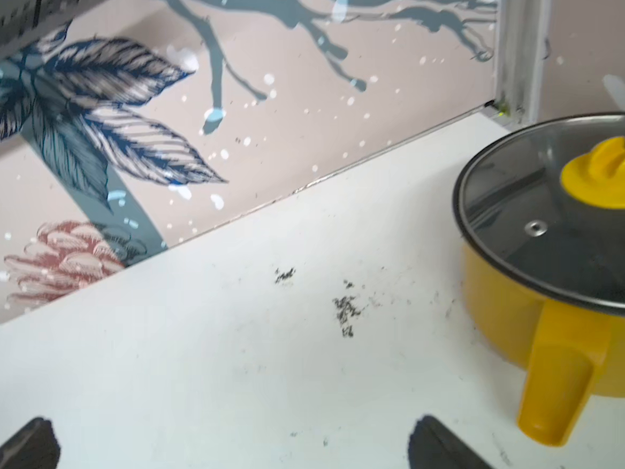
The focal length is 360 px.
Measured from the camera, the closer of the surface at [584, 420] and the surface at [381, 226] is the surface at [584, 420].
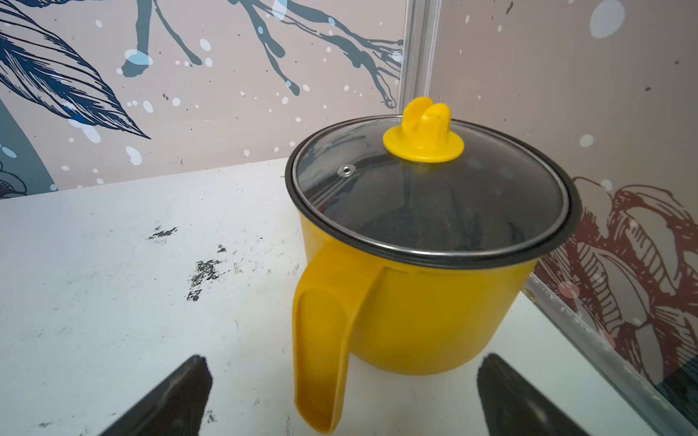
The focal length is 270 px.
Measured from the camera, the closer of the surface at [241, 129] and the surface at [627, 80] is the surface at [627, 80].
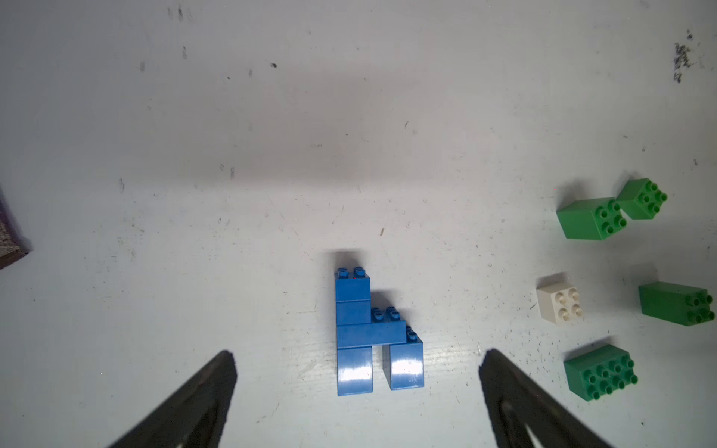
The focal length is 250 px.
Measured from the camera, the closer of the surface at [109, 245] and the surface at [510, 324] is the surface at [109, 245].
